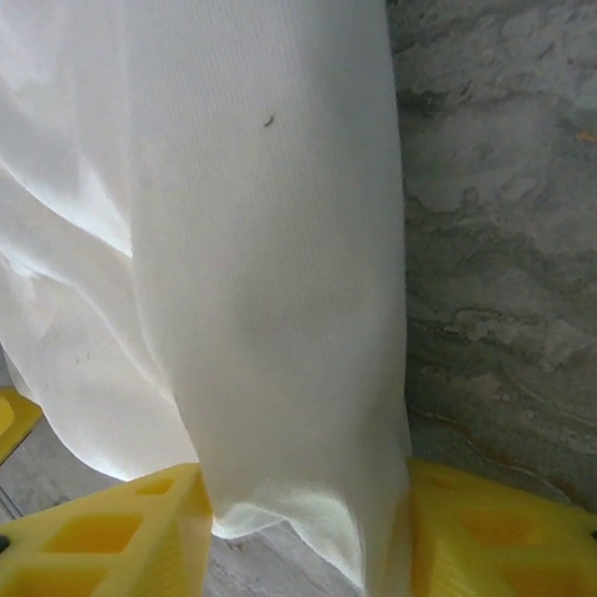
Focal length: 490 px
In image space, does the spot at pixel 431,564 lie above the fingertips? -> No.
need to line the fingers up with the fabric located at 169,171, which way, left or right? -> Left.
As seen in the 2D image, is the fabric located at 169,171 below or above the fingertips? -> Above.
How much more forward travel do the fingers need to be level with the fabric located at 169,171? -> 1.0cm.
